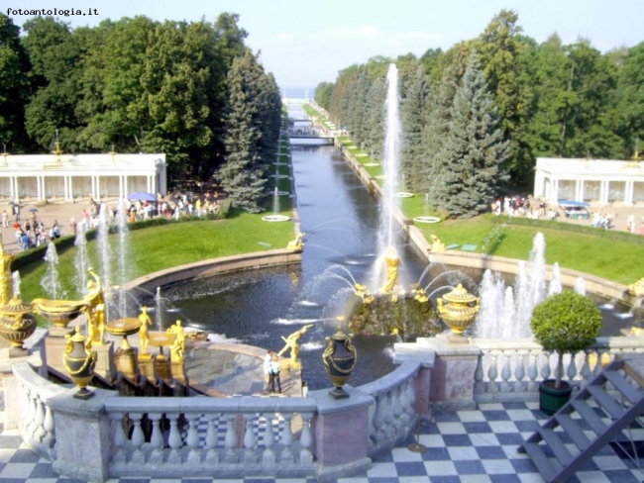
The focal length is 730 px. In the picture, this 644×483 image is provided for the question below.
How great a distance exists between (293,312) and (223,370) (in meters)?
8.71

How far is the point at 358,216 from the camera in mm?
51625

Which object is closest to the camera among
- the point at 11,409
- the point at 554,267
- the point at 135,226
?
the point at 11,409

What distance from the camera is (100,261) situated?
34781mm

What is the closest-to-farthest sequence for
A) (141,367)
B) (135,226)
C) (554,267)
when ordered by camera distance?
(141,367) → (554,267) → (135,226)

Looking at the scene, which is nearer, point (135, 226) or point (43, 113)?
point (135, 226)

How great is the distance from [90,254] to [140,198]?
11203mm

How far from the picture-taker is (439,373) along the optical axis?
1062cm

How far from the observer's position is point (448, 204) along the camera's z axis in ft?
149

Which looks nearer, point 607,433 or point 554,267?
point 607,433

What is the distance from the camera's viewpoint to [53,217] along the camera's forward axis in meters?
45.0

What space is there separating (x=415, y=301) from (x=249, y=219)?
68.3 feet

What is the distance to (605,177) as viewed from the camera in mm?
51438

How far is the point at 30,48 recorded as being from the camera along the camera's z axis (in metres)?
57.4

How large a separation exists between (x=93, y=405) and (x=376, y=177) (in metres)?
59.1

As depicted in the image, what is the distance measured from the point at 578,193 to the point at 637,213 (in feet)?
15.8

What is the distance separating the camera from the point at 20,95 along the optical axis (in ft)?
183

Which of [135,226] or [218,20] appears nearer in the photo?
[135,226]

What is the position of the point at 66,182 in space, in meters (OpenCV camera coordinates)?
(-17.77, -4.11, 51.16)

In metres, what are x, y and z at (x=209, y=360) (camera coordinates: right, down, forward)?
(-3.22, 3.42, 21.03)

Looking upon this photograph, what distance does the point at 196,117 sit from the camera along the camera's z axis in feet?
164

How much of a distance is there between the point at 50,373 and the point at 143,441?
10.9ft

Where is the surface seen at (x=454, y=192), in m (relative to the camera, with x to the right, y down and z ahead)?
(8.23, -3.05, 45.72)
